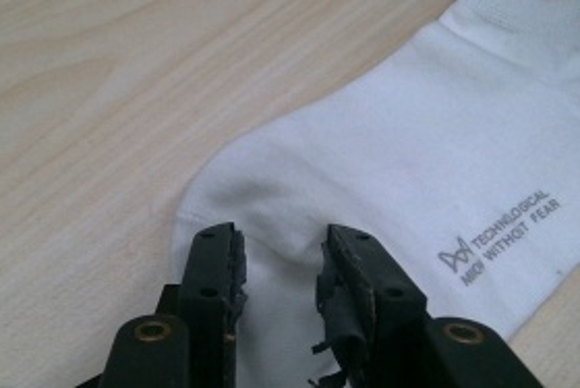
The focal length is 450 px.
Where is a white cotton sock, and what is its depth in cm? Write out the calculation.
Position in the image: (494, 148)
Endpoints: (358, 80), (515, 329)
Apparent span = √((515 − 358)² + (329 − 80)²) = 294 px
Real span ≈ 8.5 cm
Depth = focal length × real span / apparent span = 450 × 8.5 / 294 = 13.0 cm
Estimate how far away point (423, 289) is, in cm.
9.9
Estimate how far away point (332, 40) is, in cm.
15.0
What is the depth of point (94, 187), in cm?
12.5
